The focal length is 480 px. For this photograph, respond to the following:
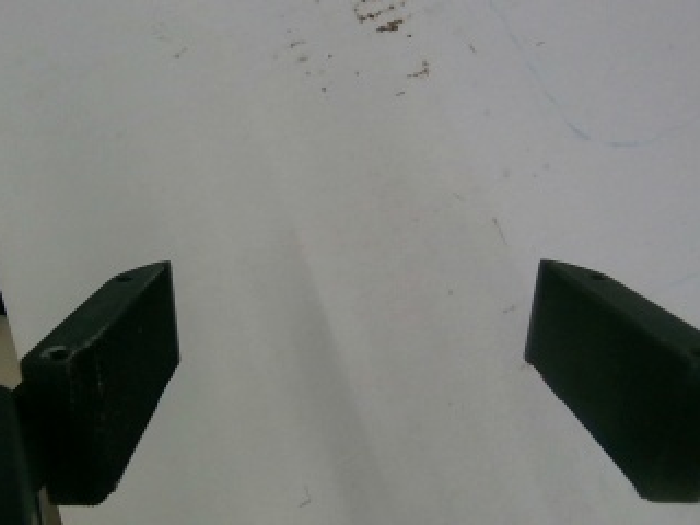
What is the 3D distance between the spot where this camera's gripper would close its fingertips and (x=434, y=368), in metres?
0.13

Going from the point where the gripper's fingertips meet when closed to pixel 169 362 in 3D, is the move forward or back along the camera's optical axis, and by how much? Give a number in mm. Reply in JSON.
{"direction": "back", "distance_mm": 21}

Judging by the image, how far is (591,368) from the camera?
0.288ft

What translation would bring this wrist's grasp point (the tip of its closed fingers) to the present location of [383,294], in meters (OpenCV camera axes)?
(0.017, 0.007, 0.119)

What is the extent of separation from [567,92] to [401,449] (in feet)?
0.68

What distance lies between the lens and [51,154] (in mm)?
231

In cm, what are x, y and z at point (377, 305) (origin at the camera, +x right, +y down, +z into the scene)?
(1.3, 2.0, 23.0)

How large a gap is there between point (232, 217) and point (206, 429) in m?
0.10

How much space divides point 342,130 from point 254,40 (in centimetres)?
7.3

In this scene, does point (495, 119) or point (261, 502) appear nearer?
point (261, 502)

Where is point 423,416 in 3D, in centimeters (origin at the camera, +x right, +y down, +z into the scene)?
(3.3, 7.0, 22.0)

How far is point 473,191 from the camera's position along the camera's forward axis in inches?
9.81

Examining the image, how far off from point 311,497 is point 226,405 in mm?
55

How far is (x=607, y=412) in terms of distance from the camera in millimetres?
84

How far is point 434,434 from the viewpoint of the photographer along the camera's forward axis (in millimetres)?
218

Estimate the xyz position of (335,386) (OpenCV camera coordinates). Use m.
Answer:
(-0.007, 0.057, 0.219)

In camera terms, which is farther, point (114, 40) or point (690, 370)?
point (114, 40)

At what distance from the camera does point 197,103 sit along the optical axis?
24.6 cm

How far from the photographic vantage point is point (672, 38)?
28.6 cm

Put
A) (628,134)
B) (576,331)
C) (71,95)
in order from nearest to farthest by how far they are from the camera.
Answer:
(576,331) → (71,95) → (628,134)

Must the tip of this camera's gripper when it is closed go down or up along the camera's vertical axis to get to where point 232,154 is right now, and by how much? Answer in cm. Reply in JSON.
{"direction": "up", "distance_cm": 6.4}

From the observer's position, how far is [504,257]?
0.24 metres

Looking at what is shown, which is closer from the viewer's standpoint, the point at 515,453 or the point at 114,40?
the point at 515,453

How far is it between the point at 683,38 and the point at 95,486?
13.94 inches

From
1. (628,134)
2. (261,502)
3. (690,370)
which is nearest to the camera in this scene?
(690,370)

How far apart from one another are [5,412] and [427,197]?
0.696 feet

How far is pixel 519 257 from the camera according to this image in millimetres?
243
